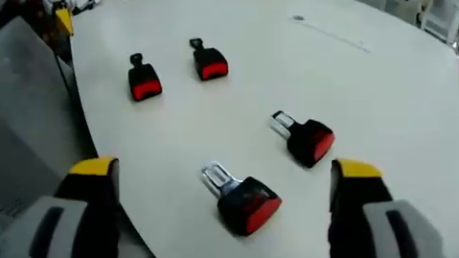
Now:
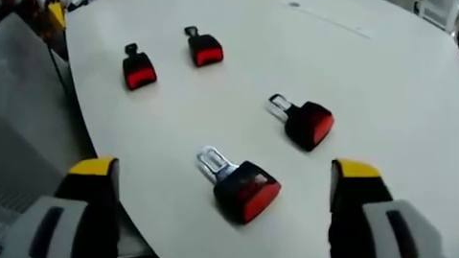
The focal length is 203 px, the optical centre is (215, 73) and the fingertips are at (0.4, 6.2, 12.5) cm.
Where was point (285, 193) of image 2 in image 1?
[285, 207]
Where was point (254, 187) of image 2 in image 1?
[257, 201]
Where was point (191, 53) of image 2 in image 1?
[196, 66]
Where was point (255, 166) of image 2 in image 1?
[258, 181]
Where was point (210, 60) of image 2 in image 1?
[215, 75]
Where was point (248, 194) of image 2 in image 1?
[251, 207]
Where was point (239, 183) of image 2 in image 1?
[242, 197]
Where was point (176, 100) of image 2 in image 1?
[181, 113]
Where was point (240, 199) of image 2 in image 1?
[243, 212]
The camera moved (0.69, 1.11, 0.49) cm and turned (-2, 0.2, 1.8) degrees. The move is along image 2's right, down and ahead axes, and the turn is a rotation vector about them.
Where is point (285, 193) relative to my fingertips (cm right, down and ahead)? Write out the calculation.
In image 1: (285, 207)
Lens distortion: too large to triangulate
Depth ~ 16.9 cm
Right of the camera ~ 6.9 cm
Down from the camera ~ 12.1 cm
From the fingertips = (right, down, depth) - fingertips = (6.9, 12.1, 16.9) - (0.4, 6.2, 12.5) = (6.5, 5.9, 4.4) cm
If I closed now, would that point be between the fingertips? no
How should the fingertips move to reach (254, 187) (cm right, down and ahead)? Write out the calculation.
In image 1: (257, 201)
Lens distortion: too large to triangulate
Depth ~ 15.3 cm
Right of the camera ~ 3.3 cm
Down from the camera ~ 9.9 cm
From the fingertips = (right, down, depth) - fingertips = (3.3, 9.9, 15.3) - (0.4, 6.2, 12.5) = (2.9, 3.7, 2.8) cm
If I closed now, would that point be between the fingertips? no
